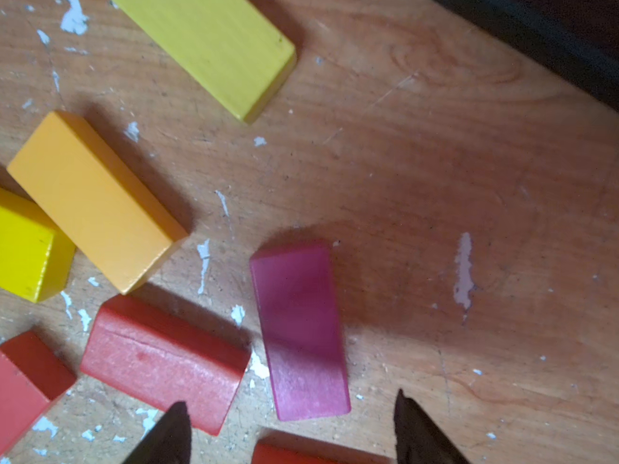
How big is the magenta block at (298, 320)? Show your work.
Actual size: about 6.2 cm
Endpoints: (287, 243), (313, 418)
Size in pixels = sqrt((313 - 287)^2 + (418 - 243)^2) = 177 px
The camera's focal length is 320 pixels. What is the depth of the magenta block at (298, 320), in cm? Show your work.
Depth = focal length * actual size / size in pixels = 320 * 6.2 / 177 = 11.2 cm
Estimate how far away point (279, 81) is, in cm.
11.2
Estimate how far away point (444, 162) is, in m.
0.119
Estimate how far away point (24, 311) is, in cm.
14.1
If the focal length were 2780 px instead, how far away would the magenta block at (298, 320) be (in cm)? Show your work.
Depth = focal length * actual size / size in pixels = 2780 * 6.2 / 177 = 97.4 cm
